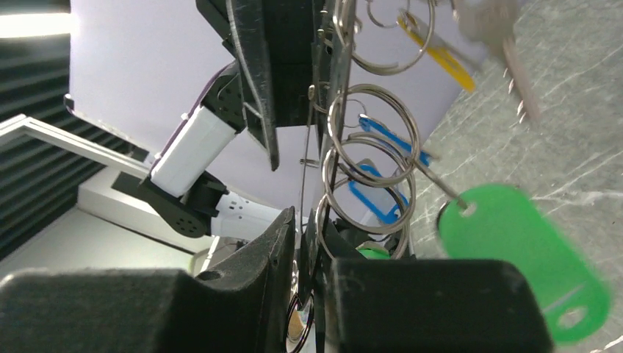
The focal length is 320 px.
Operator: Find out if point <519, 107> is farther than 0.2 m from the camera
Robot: Yes
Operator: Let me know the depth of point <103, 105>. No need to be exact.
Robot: Approximately 85 cm
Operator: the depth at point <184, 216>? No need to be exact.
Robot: Approximately 49 cm
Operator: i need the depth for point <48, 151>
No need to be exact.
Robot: Approximately 313 cm
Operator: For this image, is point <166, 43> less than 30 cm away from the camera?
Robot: No
